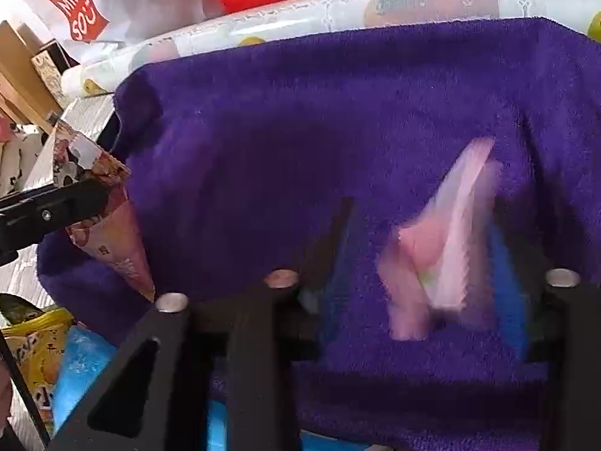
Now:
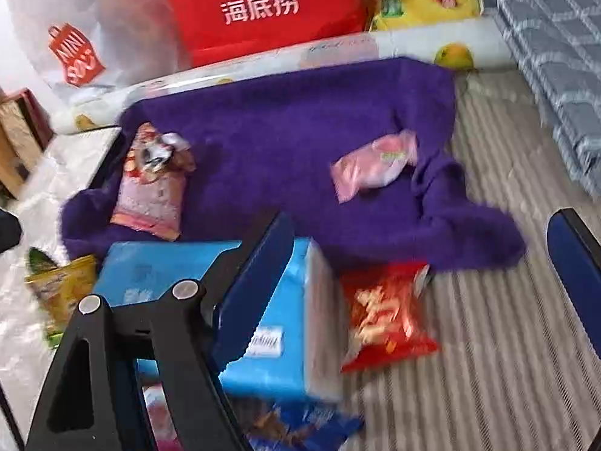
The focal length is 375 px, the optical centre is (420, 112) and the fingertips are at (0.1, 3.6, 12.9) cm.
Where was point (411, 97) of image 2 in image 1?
[554, 94]
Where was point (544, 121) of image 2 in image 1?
out of view
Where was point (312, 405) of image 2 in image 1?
out of view
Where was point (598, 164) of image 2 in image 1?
out of view
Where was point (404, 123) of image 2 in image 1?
[540, 138]
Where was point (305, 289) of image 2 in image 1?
out of view
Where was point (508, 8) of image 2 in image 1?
out of view
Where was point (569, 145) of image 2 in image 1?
out of view
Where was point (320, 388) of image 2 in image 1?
out of view
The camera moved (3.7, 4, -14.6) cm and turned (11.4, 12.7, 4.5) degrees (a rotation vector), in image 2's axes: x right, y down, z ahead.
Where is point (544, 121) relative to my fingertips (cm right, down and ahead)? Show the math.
In image 1: out of view, so can't triangulate
Estimated depth ≈ 30.2 cm
Right of the camera ≈ 10.4 cm
Down from the camera ≈ 0.7 cm
Offset = (right, down, depth) - fingertips = (10.4, 0.7, 30.2) - (0.1, 3.6, 12.9) = (10.3, -2.9, 17.3) cm
Between the fingers? no
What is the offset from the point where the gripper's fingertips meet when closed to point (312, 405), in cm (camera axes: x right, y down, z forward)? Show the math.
In image 1: out of view, so can't triangulate
Estimated depth ≈ 14.5 cm
Right of the camera ≈ -5.6 cm
Down from the camera ≈ 15.3 cm
Offset = (right, down, depth) - fingertips = (-5.6, 15.3, 14.5) - (0.1, 3.6, 12.9) = (-5.7, 11.7, 1.6) cm
Between the fingers? no
